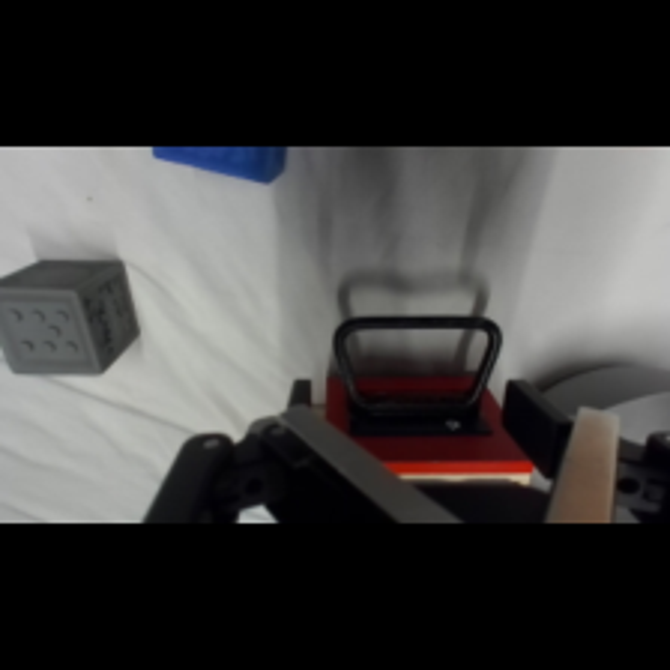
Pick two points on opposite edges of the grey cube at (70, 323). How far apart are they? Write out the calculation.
Real size ≈ 7.0 cm
Edge pixels: (70, 261), (70, 372)
Apparent size = 372 − 261 = 111 px
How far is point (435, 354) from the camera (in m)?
0.268
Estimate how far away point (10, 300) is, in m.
0.201
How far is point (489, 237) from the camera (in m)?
0.229
